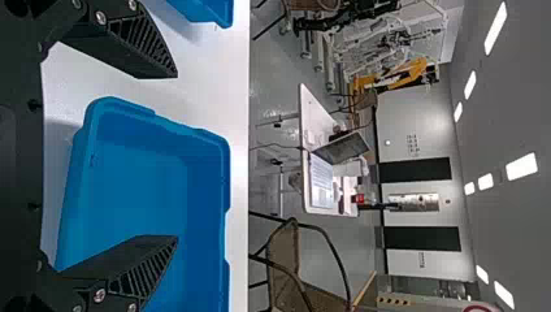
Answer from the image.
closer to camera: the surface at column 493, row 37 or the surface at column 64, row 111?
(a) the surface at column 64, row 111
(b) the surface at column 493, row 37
a

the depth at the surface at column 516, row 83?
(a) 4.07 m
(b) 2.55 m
a

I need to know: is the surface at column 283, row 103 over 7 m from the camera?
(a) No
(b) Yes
a

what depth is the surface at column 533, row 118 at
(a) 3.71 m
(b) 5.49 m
a

